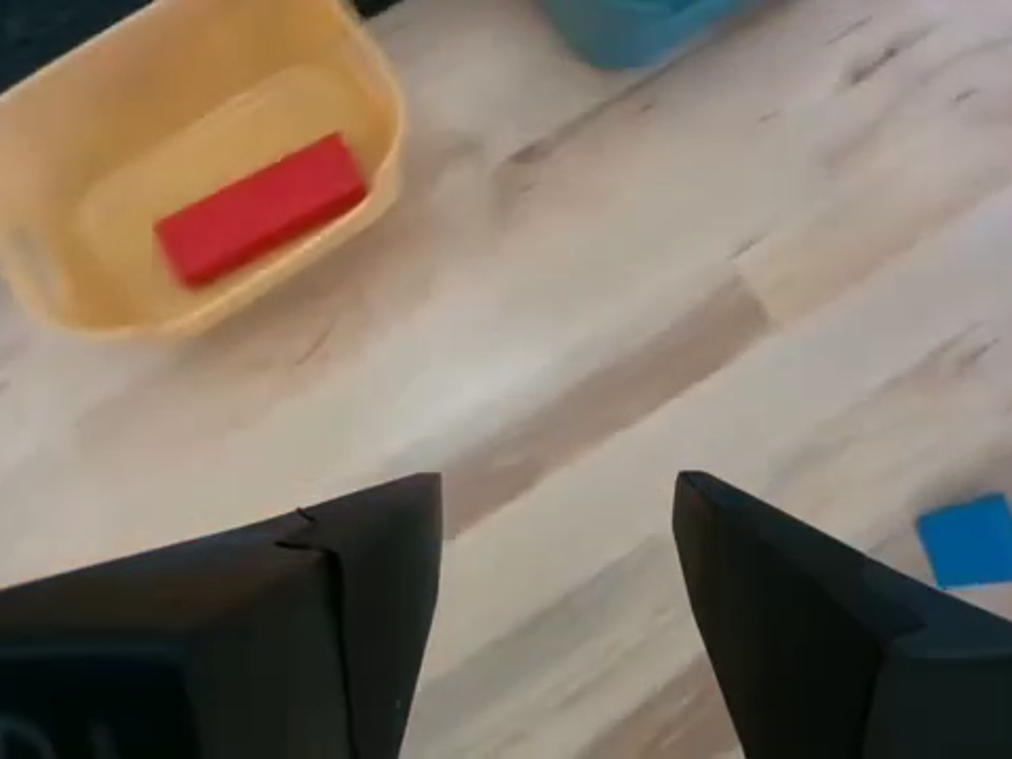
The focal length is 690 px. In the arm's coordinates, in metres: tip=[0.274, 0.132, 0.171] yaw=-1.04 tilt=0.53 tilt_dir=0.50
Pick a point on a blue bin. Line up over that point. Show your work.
Blue bin: at (637, 39)
Where the gripper would land: (517, 510)
Gap right in the picture: about 0.051 m
Gap up in the picture: about 0.194 m
Picture right, in the arm's axes = (cos(yaw), sin(yaw)) = (cos(-1.04), sin(-1.04)) = (0.506, -0.862)
Picture up, in the arm's axes = (-sin(yaw), cos(yaw)) = (0.862, 0.506)
Move = gap right * picture right + gap up * picture up = 0.051 * (0.506, -0.862) + 0.194 * (0.862, 0.506) = (0.193, 0.054) m
Target = tip + move = (0.274, 0.132) + (0.193, 0.054) = (0.467, 0.186) m
Length of the move = sqrt(0.193^2 + 0.054^2) = 0.200 m
Lined up already (within 0.02 m)? 0.200 >= 0.02, so no
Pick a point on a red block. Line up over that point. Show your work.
Red block: at (300, 192)
Where the gripper would land: (517, 510)
Gap right in the picture: about -0.092 m
Gap up in the picture: about 0.133 m
Picture right, in the arm's axes = (cos(yaw), sin(yaw)) = (cos(-1.04), sin(-1.04)) = (0.506, -0.862)
Picture up, in the arm's axes = (-sin(yaw), cos(yaw)) = (0.862, 0.506)
Move = gap right * picture right + gap up * picture up = -0.092 * (0.506, -0.862) + 0.133 * (0.862, 0.506) = (0.068, 0.147) m
Target = tip + move = (0.274, 0.132) + (0.068, 0.147) = (0.342, 0.279) m
Length of the move = sqrt(0.068^2 + 0.147^2) = 0.162 m
Lined up already (within 0.02 m)? 0.162 >= 0.02, so no
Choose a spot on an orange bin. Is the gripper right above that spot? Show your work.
Orange bin: at (216, 83)
Where the gripper would land: (517, 510)
Gap right in the picture: about -0.131 m
Gap up in the picture: about 0.185 m
Picture right, in the arm's axes = (cos(yaw), sin(yaw)) = (cos(-1.04), sin(-1.04)) = (0.506, -0.862)
Picture up, in the arm's axes = (-sin(yaw), cos(yaw)) = (0.862, 0.506)
Move = gap right * picture right + gap up * picture up = -0.131 * (0.506, -0.862) + 0.185 * (0.862, 0.506) = (0.093, 0.207) m
Target = tip + move = (0.274, 0.132) + (0.093, 0.207) = (0.367, 0.339) m
Length of the move = sqrt(0.093^2 + 0.207^2) = 0.227 m
Lined up (within 0.02 m)? 0.227 >= 0.02, so no
